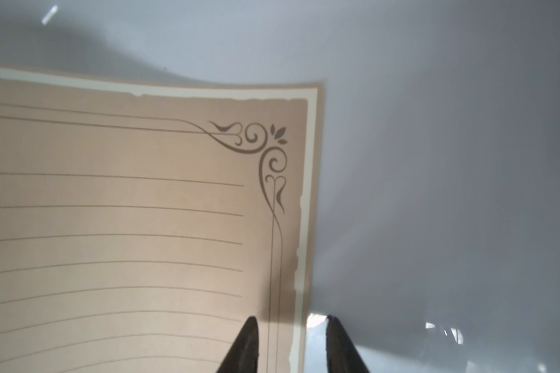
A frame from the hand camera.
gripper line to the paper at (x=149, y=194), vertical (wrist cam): up 5 centimetres
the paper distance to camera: 10 centimetres
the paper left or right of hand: left
